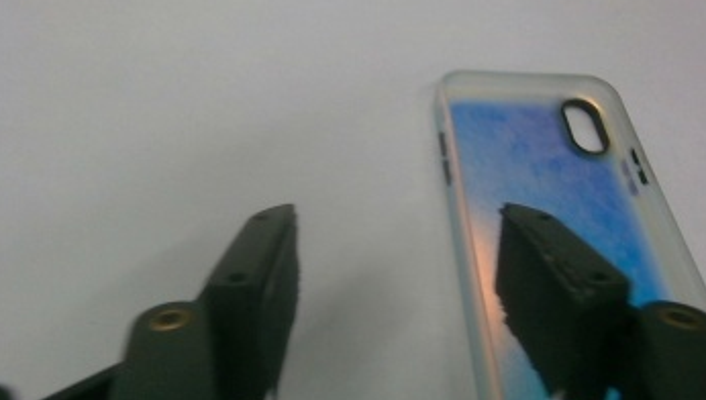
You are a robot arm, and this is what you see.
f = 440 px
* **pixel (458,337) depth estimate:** 13 centimetres
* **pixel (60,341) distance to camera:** 12 centimetres
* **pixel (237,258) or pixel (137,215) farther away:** Pixel (137,215)
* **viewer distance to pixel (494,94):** 19 centimetres
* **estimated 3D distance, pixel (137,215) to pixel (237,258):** 8 centimetres
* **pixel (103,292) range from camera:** 13 centimetres
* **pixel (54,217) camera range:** 14 centimetres
